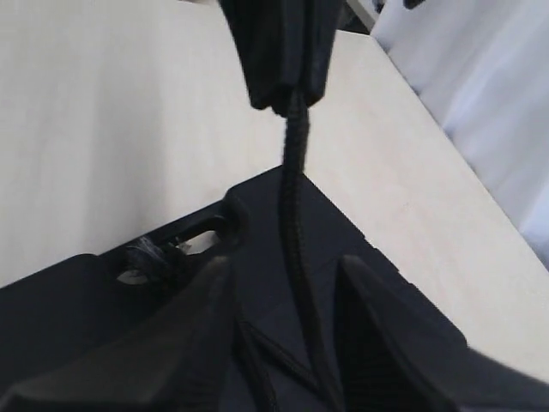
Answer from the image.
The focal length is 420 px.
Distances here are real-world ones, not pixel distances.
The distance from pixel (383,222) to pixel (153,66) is 34 cm.
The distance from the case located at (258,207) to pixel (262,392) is 14 cm.
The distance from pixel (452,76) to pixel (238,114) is 35 cm.
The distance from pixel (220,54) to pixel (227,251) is 39 cm.
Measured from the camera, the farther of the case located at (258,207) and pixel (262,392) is the case located at (258,207).
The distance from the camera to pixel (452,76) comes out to 65 cm.
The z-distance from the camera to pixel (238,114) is 53 cm.
